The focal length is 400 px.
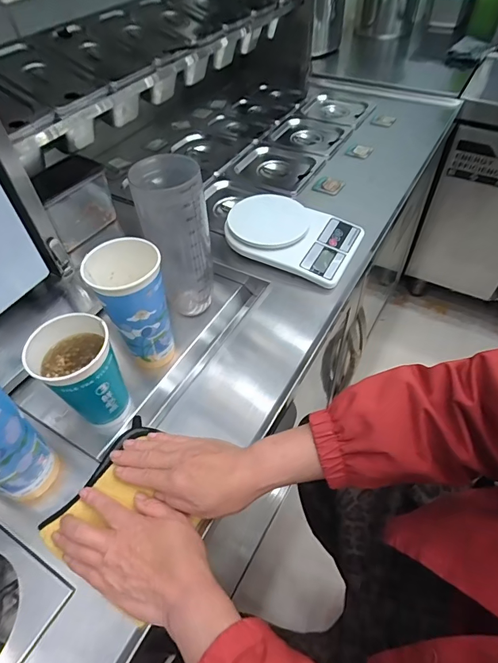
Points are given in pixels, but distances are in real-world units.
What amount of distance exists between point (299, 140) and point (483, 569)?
851 mm

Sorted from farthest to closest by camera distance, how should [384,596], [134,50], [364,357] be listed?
1. [364,357]
2. [134,50]
3. [384,596]

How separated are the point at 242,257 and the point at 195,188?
0.659 feet

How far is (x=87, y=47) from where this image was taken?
2.103 ft

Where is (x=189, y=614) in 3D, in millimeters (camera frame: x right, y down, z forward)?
(-47, 223, 311)

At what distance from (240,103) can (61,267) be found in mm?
655

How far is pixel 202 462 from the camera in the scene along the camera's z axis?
395 mm

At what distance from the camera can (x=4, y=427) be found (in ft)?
1.135

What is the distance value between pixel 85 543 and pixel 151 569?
67 millimetres

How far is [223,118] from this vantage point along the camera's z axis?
94.6cm

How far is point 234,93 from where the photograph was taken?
3.377 feet

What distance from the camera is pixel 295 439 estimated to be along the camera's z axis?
0.382 metres

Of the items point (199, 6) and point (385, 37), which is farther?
point (385, 37)

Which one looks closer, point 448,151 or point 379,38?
point 448,151

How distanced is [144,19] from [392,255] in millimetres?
926

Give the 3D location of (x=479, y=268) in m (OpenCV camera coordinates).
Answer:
(0.725, -0.200, 1.242)

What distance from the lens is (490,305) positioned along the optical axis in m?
1.459

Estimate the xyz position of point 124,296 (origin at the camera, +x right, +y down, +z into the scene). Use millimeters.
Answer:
(-136, -38, 433)

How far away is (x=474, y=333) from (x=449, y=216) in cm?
47.4

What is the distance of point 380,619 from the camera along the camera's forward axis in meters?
0.416

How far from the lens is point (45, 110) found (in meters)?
0.555

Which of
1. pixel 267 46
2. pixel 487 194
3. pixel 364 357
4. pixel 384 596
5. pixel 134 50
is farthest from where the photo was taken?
pixel 364 357

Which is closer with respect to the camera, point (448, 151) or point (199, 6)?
point (199, 6)
